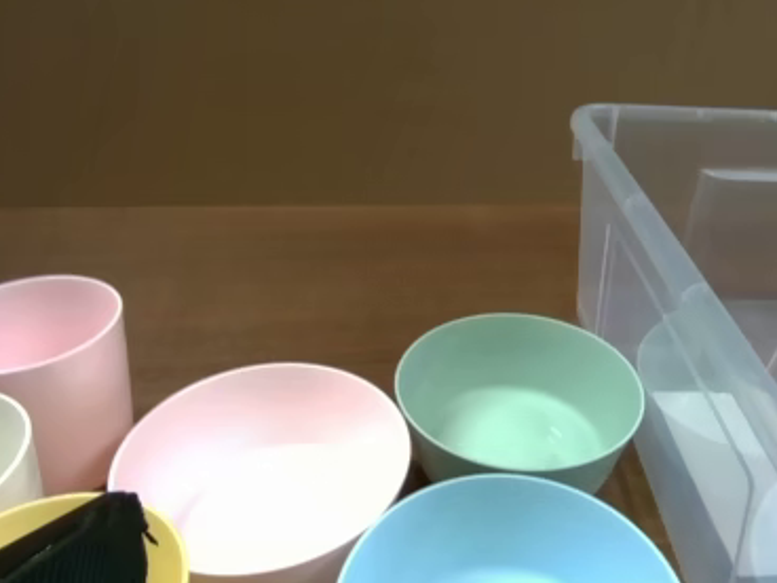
**If the green bowl at [522, 400] must leave the photo by the nearest side, which way does it travel, left or right?
A) right
B) left**
A) right

**Swinging the camera left or right would put the green bowl at [522, 400] closer to the centre of view. Which is it?
A) right
B) left**
A) right

